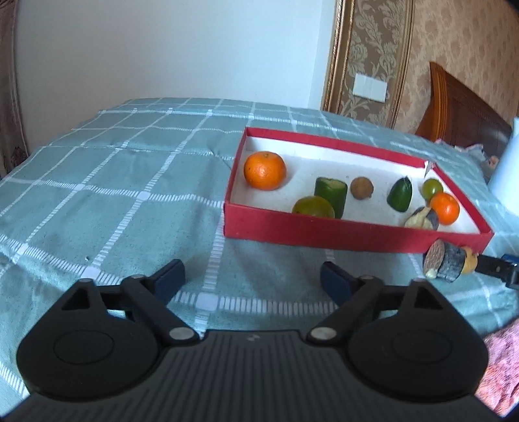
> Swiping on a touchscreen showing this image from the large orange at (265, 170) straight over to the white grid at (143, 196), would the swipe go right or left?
Left.
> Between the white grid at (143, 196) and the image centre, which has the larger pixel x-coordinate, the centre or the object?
The centre.
